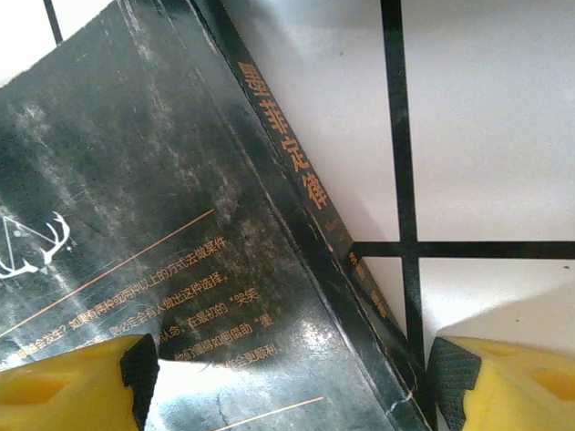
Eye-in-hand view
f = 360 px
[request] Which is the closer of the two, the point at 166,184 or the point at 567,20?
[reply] The point at 567,20
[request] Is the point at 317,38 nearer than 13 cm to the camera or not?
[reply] Yes
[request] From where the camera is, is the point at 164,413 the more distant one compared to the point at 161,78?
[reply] Yes
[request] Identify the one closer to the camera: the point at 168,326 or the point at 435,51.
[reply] The point at 435,51
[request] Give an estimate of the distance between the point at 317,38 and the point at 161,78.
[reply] 3.6 cm
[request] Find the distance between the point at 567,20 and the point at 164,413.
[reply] 13.3 cm
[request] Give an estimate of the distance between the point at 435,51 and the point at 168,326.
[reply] 9.2 cm
